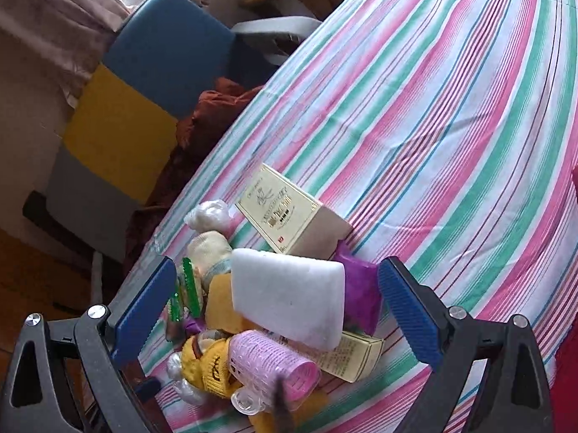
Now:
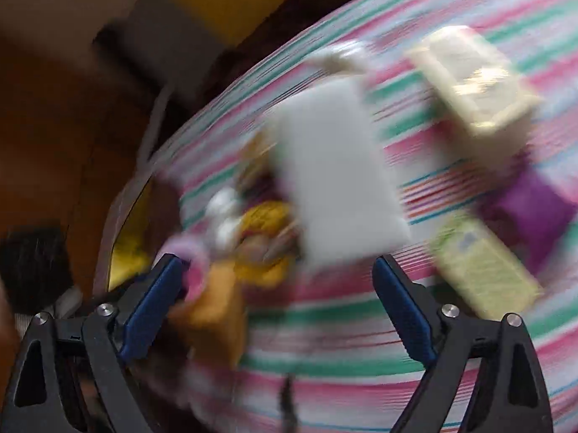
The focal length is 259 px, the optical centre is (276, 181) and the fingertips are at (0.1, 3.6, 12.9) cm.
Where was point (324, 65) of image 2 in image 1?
[197, 225]
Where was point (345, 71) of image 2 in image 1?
[210, 227]
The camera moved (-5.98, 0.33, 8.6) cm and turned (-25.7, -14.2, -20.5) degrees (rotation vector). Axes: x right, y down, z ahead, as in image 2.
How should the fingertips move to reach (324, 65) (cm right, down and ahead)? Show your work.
In image 1: (197, 225)
Lens distortion: too large to triangulate
Depth ≈ 24.7 cm
Right of the camera ≈ 5.0 cm
Down from the camera ≈ -12.2 cm
Offset = (right, down, depth) - fingertips = (5.0, -12.2, 24.7) - (0.1, 3.6, 12.9) = (4.9, -15.8, 11.8) cm
Would closing now pinch that exact spot? no
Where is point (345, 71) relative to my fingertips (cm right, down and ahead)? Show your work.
In image 1: (210, 227)
Lens distortion: too large to triangulate
Depth ≈ 22.9 cm
Right of the camera ≈ 6.7 cm
Down from the camera ≈ -10.8 cm
Offset = (right, down, depth) - fingertips = (6.7, -10.8, 22.9) - (0.1, 3.6, 12.9) = (6.6, -14.4, 10.0) cm
Would closing now pinch that exact spot? no
